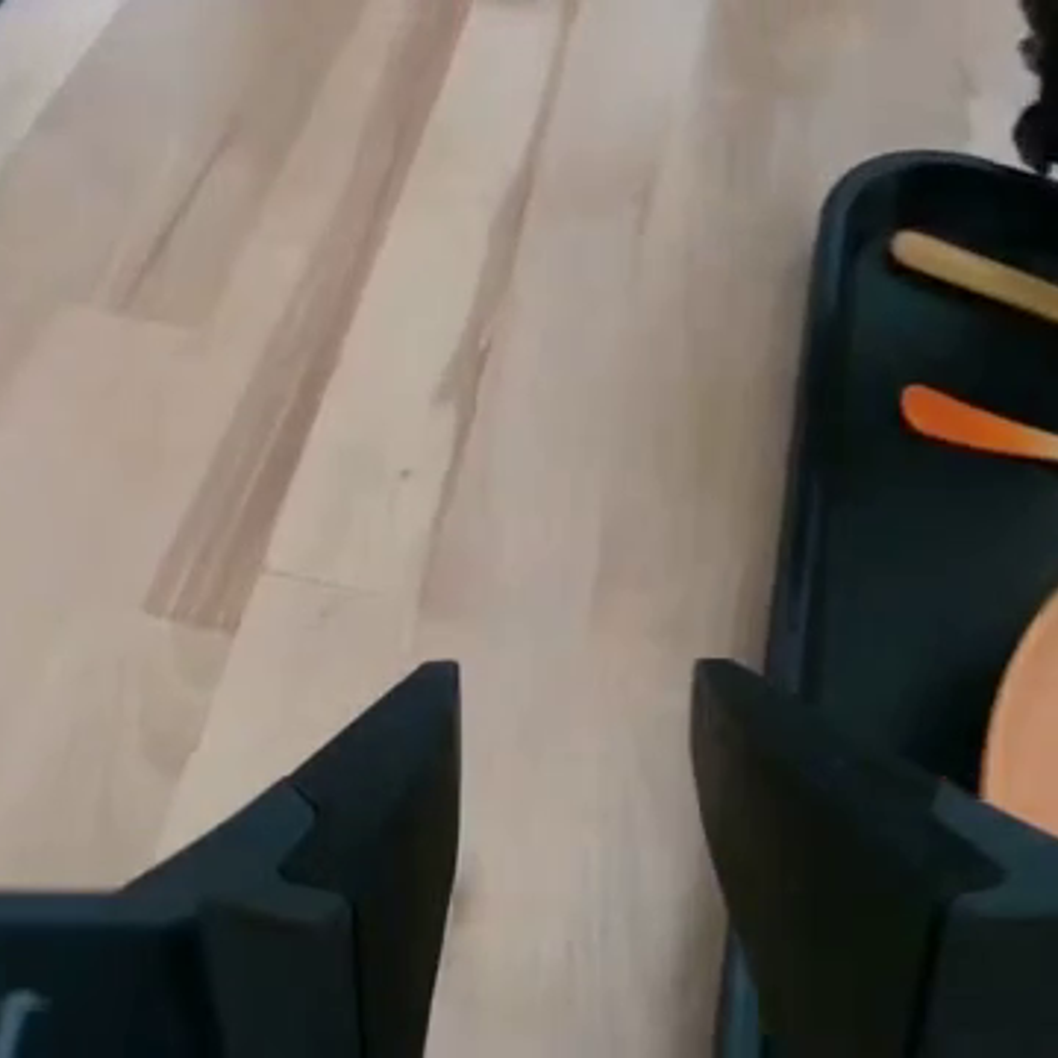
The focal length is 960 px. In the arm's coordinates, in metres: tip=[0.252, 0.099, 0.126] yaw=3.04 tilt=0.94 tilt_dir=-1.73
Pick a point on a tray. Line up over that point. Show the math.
Tray: at (936, 533)
Spot straight below the gripper: (487, 931)
Gap right in the image ≈ 0.143 m
Gap up in the image ≈ 0.120 m
Image right, in the arm's axes = (cos(yaw), sin(yaw)) = (cos(3.04), sin(3.04)) = (-0.995, 0.101)
Image up, in the arm's axes = (-sin(yaw), cos(yaw)) = (-0.101, -0.995)
Move = gap right × image right + gap up × image up = 0.143 × (-0.995, 0.101) + 0.120 × (-0.101, -0.995) = (-0.154, -0.105) m
Goal = tip + move = (0.252, 0.099) + (-0.154, -0.105) = (0.098, -0.006) m
Length of the move = √((-0.154)² + (-0.105)²) = 0.186 m
Lined up before moving (within 0.02 m)? 0.186 ≥ 0.02, so no
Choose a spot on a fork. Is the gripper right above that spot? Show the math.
Fork: at (936, 412)
Spot straight below the gripper: (487, 931)
Gap right in the image ≈ 0.155 m
Gap up in the image ≈ 0.169 m
Image right, in the arm's axes = (cos(yaw), sin(yaw)) = (cos(3.04), sin(3.04)) = (-0.995, 0.101)
Image up, in the arm's axes = (-sin(yaw), cos(yaw)) = (-0.101, -0.995)
Move = gap right × image right + gap up × image up = 0.155 × (-0.995, 0.101) + 0.169 × (-0.101, -0.995) = (-0.171, -0.152) m
Goal = tip + move = (0.252, 0.099) + (-0.171, -0.152) = (0.081, -0.053) m
Length of the move = √((-0.171)² + (-0.152)²) = 0.229 m
Lined up (within 0.02 m)? 0.229 ≥ 0.02, so no
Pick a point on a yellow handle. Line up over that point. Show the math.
Yellow handle: at (930, 254)
Spot straight below the gripper: (487, 931)
Gap right in the image ≈ 0.168 m
Gap up in the image ≈ 0.242 m
Image right, in the arm's axes = (cos(yaw), sin(yaw)) = (cos(3.04), sin(3.04)) = (-0.995, 0.101)
Image up, in the arm's axes = (-sin(yaw), cos(yaw)) = (-0.101, -0.995)
Move = gap right × image right + gap up × image up = 0.168 × (-0.995, 0.101) + 0.242 × (-0.101, -0.995) = (-0.192, -0.224) m
Goal = tip + move = (0.252, 0.099) + (-0.192, -0.224) = (0.060, -0.125) m
Length of the move = √((-0.192)² + (-0.224)²) = 0.295 m
Lined up before moving (within 0.02 m)? 0.295 ≥ 0.02, so no
